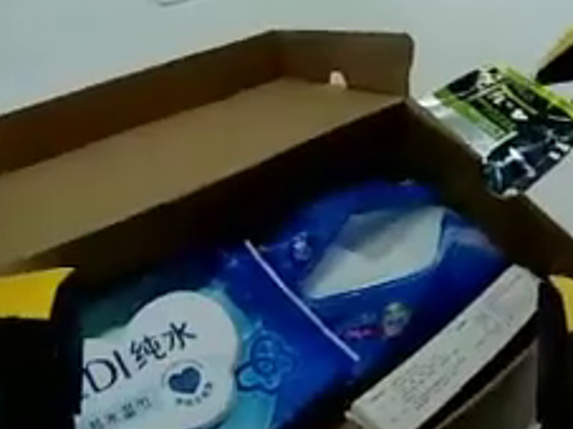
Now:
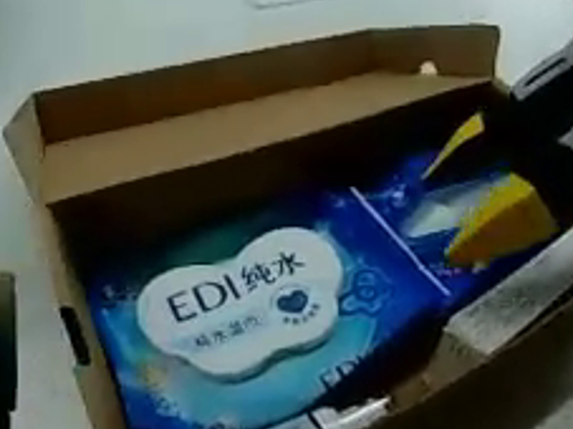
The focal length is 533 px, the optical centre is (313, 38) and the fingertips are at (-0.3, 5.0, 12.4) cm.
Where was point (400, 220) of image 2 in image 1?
[301, 278]
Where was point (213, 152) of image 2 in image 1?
[96, 218]
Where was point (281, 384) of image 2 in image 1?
out of view
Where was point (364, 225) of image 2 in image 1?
[261, 286]
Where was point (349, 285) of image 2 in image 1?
[246, 357]
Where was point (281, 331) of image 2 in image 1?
[175, 413]
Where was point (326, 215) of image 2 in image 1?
[220, 275]
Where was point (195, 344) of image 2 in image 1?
[90, 428]
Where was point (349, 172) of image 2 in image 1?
[243, 224]
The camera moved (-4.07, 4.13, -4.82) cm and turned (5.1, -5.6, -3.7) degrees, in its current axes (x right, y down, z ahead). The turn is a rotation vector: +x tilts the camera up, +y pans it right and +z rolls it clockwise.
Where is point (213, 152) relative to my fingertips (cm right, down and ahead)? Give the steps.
In image 1: (96, 218)
Lens distortion: too large to triangulate
Depth by eye ≈ 28.0 cm
Right of the camera ≈ -5.4 cm
Down from the camera ≈ 6.2 cm
Offset = (right, down, depth) - fingertips = (-5.4, 6.2, 28.0) - (-0.3, 5.0, 12.4) = (-5.1, 1.2, 15.6) cm
Is that point where the fingertips would close? no
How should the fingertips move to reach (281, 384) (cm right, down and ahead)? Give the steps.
In image 1: out of view, so can't triangulate
Depth by eye ≈ 21.1 cm
Right of the camera ≈ -1.5 cm
Down from the camera ≈ 16.2 cm
Offset = (right, down, depth) - fingertips = (-1.5, 16.2, 21.1) - (-0.3, 5.0, 12.4) = (-1.2, 11.2, 8.7) cm
Is that point where the fingertips would close? no
